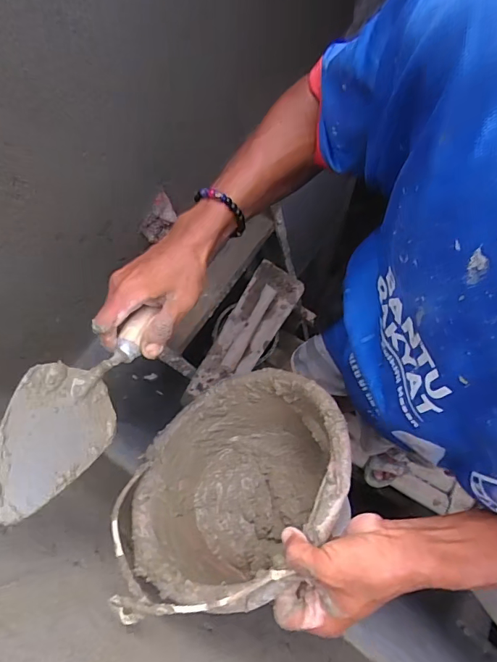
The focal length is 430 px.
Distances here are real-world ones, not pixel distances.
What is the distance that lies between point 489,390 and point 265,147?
0.989 ft

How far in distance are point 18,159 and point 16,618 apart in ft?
1.475

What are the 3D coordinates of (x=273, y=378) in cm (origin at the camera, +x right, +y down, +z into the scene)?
(3.0, 5.7, 52.2)

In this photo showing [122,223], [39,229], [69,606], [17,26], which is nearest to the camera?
[69,606]

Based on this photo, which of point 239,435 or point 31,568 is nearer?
point 31,568

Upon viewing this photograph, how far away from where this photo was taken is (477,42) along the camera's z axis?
8.71 inches

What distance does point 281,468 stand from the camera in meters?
0.530

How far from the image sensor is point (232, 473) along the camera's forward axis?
1.804 ft

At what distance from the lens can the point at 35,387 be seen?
1.169 ft

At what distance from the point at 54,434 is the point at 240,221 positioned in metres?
0.256

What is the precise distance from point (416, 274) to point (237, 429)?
0.347 metres

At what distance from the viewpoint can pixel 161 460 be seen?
1.716ft

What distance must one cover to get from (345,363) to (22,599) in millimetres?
428

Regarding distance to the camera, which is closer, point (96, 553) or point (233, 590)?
point (233, 590)

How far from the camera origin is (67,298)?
2.359 feet

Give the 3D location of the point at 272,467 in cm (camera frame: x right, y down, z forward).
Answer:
(2.9, 16.9, 53.4)

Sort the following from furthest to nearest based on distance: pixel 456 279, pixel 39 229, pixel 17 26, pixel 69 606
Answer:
pixel 39 229 > pixel 17 26 > pixel 69 606 > pixel 456 279

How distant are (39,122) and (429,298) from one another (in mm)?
459

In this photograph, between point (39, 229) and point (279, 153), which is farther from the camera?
point (39, 229)

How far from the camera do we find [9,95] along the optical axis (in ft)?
1.434

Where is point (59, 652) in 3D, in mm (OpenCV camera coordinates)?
(-127, 216, 290)

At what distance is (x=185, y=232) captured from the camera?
0.407 m

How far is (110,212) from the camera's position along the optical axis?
689 millimetres
